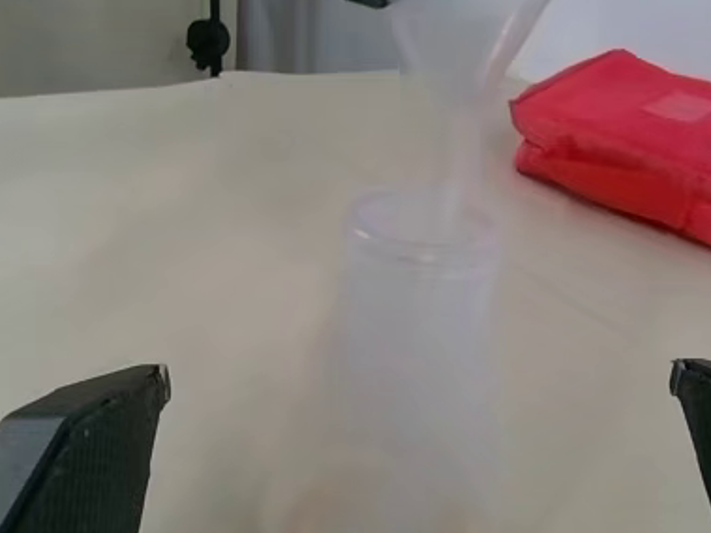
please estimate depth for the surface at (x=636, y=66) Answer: 0.742 m
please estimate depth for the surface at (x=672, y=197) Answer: 0.567 m
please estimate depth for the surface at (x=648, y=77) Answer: 0.721 m
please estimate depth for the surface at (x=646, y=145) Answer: 0.585 m
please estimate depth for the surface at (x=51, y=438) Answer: 0.071 m
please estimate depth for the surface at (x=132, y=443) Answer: 0.088 m
